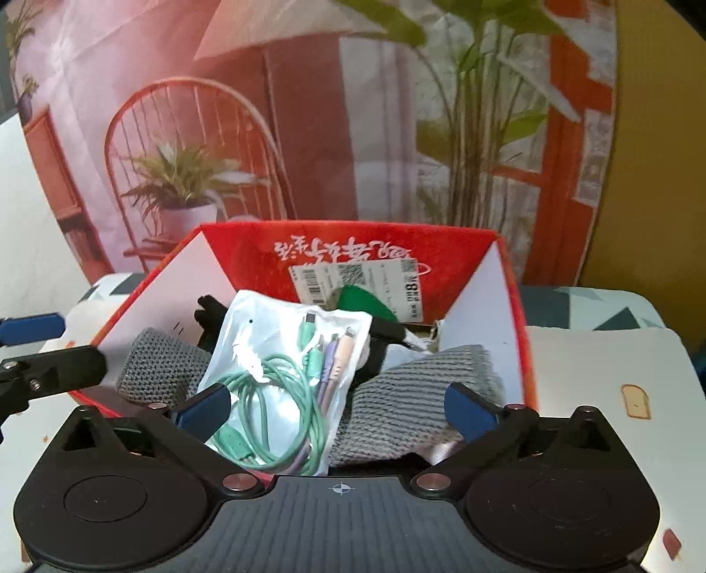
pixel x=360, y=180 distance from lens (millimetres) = 476
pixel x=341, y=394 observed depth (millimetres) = 207
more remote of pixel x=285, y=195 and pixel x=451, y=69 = pixel x=285, y=195
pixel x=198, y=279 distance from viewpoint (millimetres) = 335
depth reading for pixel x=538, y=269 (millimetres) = 485
